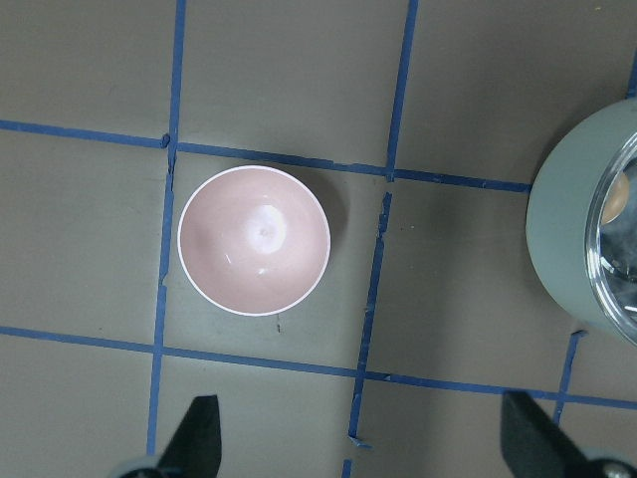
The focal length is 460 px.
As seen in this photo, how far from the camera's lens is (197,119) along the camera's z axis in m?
0.493

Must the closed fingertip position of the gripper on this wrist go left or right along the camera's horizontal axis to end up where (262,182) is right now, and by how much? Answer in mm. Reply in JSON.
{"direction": "left", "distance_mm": 72}

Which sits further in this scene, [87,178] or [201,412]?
[87,178]

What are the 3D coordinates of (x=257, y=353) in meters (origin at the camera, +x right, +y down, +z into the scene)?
(-0.074, 0.130, 0.535)

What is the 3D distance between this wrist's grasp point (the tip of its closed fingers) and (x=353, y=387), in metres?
0.398

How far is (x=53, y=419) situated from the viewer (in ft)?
1.813

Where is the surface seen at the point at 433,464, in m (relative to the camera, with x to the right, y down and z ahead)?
(0.135, 0.269, 0.555)

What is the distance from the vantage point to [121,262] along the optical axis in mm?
519

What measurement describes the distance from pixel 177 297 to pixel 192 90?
8.99 inches

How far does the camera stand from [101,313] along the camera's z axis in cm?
53.0

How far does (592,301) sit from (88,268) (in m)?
0.514

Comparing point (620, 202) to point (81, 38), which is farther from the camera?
point (81, 38)

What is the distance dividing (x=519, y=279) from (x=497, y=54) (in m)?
0.243

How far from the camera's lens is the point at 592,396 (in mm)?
538

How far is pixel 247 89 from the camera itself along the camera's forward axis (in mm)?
487

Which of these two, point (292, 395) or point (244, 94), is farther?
point (292, 395)

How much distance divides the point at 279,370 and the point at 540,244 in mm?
315

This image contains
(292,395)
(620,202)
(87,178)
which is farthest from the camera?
(292,395)

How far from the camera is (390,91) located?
48.6 centimetres

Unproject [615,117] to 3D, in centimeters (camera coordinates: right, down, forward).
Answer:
(26.4, -11.1, 41.2)

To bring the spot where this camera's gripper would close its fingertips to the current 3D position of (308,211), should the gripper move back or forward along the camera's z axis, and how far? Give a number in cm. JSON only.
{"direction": "forward", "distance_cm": 31.2}

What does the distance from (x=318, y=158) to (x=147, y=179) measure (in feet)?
0.614

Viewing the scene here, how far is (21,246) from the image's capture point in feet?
1.698

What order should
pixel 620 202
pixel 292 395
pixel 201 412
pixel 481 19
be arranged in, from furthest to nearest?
1. pixel 292 395
2. pixel 481 19
3. pixel 620 202
4. pixel 201 412

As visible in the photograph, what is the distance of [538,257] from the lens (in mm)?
461

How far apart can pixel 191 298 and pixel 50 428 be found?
0.243 metres

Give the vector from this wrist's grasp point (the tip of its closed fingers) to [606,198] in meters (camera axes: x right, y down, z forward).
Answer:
(0.223, -0.092, 0.220)
